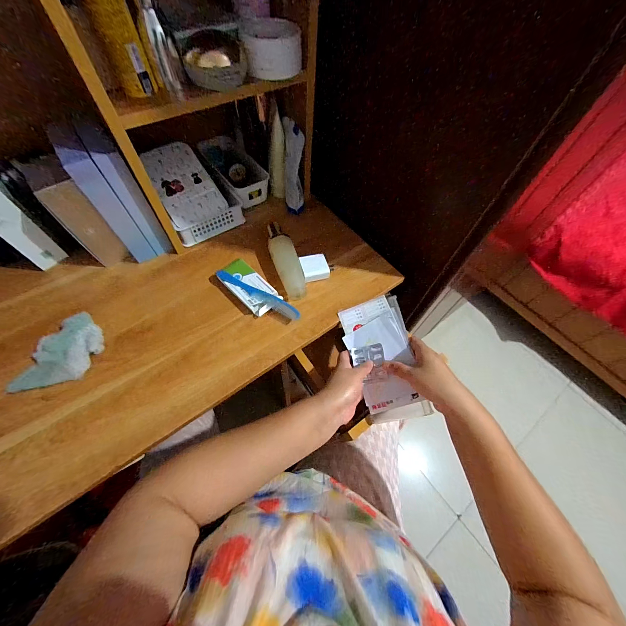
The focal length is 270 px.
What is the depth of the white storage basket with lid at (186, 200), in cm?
56.5
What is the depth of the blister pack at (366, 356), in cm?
45.5
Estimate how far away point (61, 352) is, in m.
0.423
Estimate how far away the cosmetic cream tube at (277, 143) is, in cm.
56.6
